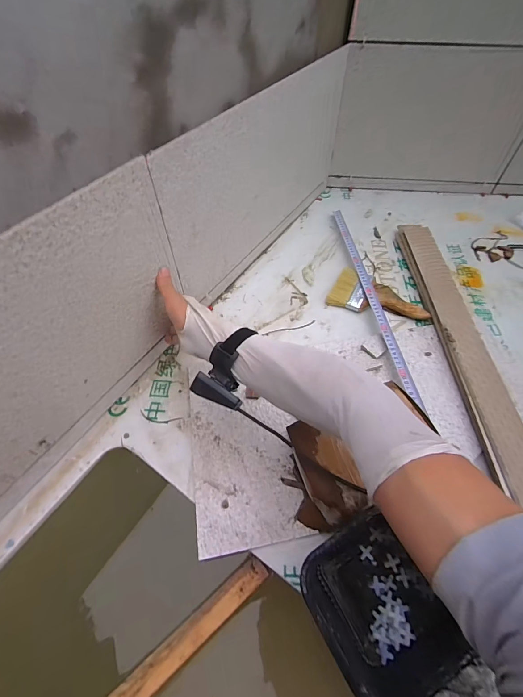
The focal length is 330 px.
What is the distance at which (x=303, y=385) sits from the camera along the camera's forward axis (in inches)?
14.60

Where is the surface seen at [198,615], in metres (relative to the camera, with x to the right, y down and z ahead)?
(-0.081, 0.337, 0.455)

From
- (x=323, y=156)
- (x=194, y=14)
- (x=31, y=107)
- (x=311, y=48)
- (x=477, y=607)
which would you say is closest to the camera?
(x=477, y=607)

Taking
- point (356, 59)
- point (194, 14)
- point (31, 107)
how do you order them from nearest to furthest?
point (31, 107)
point (194, 14)
point (356, 59)

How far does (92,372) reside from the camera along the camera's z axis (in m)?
0.488

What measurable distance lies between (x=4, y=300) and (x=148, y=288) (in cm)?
19.8

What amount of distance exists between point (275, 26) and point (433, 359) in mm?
621

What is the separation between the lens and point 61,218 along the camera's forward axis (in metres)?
0.329

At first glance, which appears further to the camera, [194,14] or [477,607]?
[194,14]

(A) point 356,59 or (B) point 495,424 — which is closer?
(B) point 495,424

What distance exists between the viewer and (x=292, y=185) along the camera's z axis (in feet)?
2.488

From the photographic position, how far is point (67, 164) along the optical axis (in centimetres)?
33.7

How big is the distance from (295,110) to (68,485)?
0.773 meters

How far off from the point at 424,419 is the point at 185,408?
1.234 feet

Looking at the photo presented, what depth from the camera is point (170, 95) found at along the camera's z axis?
0.390 metres

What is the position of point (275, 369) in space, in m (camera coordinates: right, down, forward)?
(0.017, 0.023, 0.391)

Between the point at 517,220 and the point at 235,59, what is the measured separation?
0.749 meters

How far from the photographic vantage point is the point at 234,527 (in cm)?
48.5

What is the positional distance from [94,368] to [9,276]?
19.4cm

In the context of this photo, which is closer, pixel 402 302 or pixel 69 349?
pixel 69 349

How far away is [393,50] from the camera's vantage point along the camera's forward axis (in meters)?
0.695

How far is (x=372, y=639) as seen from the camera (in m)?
0.419

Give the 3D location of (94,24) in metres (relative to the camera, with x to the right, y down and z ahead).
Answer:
(-0.159, -0.309, 0.287)
